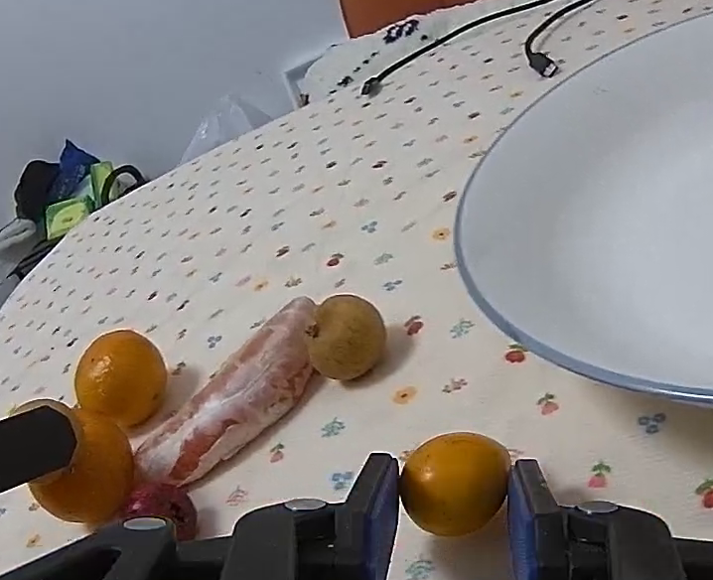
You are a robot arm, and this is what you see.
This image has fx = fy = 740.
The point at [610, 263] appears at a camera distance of 8.4 in.
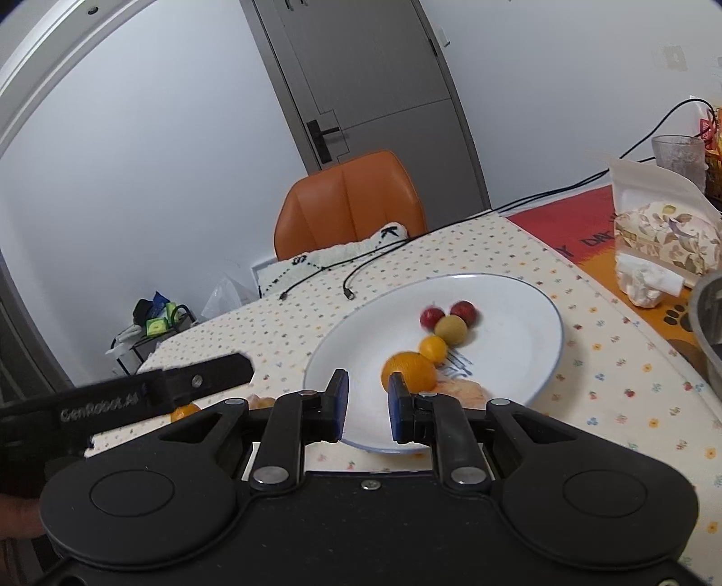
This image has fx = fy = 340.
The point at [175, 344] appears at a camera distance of 22.4 in.
